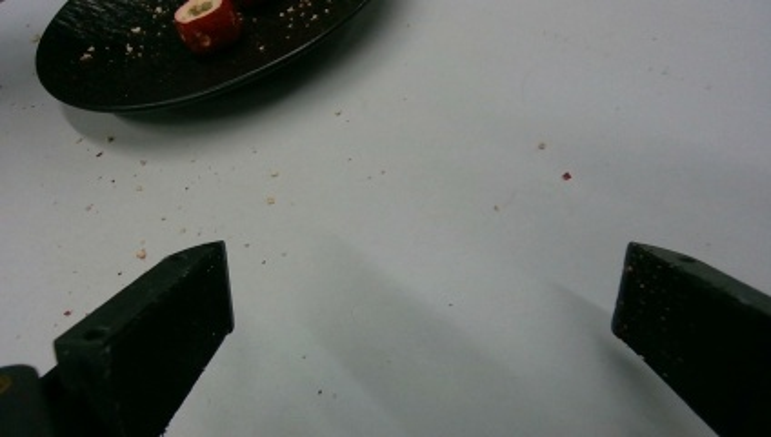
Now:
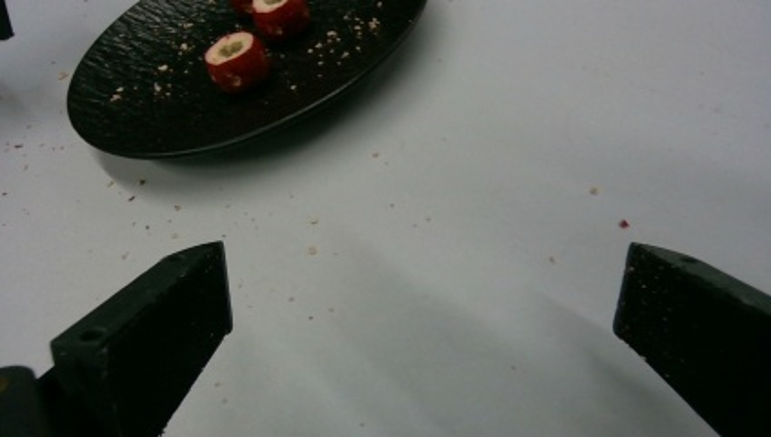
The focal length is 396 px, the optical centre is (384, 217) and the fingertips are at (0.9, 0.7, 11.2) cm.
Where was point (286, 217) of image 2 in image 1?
[248, 171]
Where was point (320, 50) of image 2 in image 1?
[292, 13]
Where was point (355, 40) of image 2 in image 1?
[325, 5]
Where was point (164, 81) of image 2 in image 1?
[137, 42]
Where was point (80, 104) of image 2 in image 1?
[49, 62]
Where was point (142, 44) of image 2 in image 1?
[116, 6]
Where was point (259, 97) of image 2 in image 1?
[228, 57]
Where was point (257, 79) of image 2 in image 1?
[227, 40]
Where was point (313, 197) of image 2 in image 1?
[276, 152]
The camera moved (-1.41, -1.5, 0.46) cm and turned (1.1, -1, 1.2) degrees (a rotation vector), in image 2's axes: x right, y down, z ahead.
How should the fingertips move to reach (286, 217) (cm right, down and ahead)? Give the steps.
In image 1: (248, 171)
Lens distortion: small
Without the rotation = (248, 171) rotated by (-1.1, 1, -1.2) degrees = (255, 182)
Parallax in y = 182 - 217 = -35 px
Pixels from centre = 182 - 217 = -35 px
Depth = (focal length * move down - pixels from centre * move ahead) / parallax = (396 * (-1.5) - (-35) * 0.46) / (-35) = (-594 - (-16.1)) / (-35) = -577.9 / (-35) = 16.5 cm
Right of the camera = (x - centre x) * depth / focal length = (286 - 384) * 16.5 / 396 = -4.1 cm
Down from the camera = (y - centre y) * depth / focal length = (217 - 217) * 16.5 / 396 = 0.0 cm
From the fingertips = (right, down, depth) - fingertips = (-4.1, 0.0, 16.5) - (0.9, 0.7, 11.2) = (-5.0, -0.7, 5.3) cm
Between the fingers? no
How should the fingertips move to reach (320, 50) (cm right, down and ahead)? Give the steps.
In image 1: (292, 13)
Lens distortion: small
Without the rotation = (292, 13) rotated by (-1.1, 1, -1.2) degrees = (296, 25)
Parallax in y = 25 - 50 = -25 px
Pixels from centre = 25 - 217 = -192 px
Depth = (focal length * move down - pixels from centre * move ahead) / parallax = (396 * (-1.5) - (-192) * 0.46) / (-25) = (-594 - (-88.32)) / (-25) = -505.68 / (-25) = 20.2 cm
Right of the camera = (x - centre x) * depth / focal length = (320 - 384) * 20.2 / 396 = -3.3 cm
Down from the camera = (y - centre y) * depth / focal length = (50 - 217) * 20.2 / 396 = -8.5 cm
From the fingertips = (right, down, depth) - fingertips = (-3.3, -8.5, 20.2) - (0.9, 0.7, 11.2) = (-4.2, -9.2, 9.0) cm
Between the fingers? no
